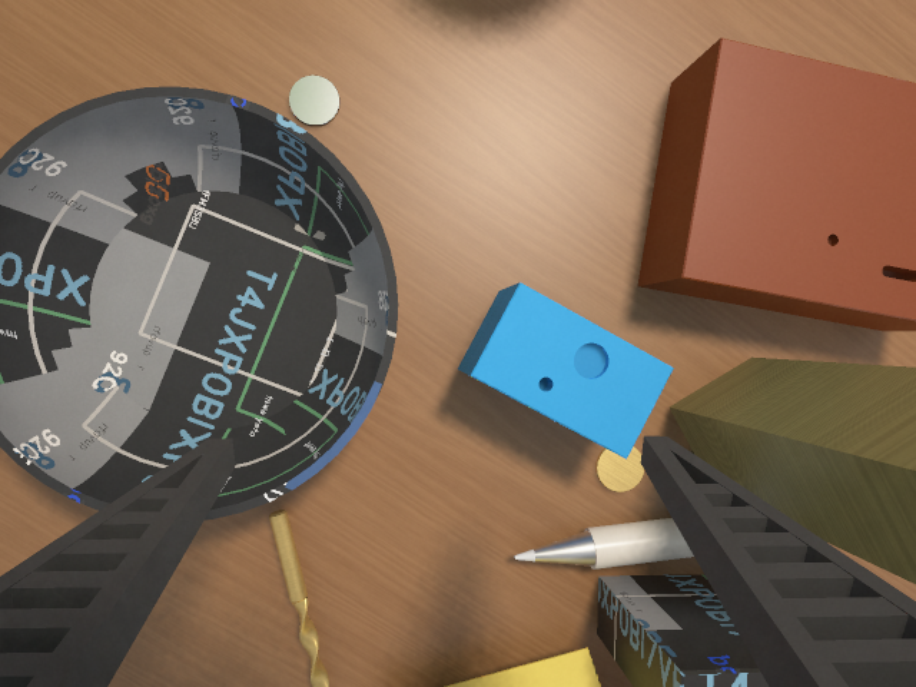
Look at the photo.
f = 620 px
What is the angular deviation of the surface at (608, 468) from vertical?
90°
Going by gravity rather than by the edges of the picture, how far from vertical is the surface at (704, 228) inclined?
90°
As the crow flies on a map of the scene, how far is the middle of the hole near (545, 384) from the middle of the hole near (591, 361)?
17mm
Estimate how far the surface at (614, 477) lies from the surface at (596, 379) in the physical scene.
60mm
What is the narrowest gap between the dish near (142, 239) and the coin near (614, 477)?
97mm
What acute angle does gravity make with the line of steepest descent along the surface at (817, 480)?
0°
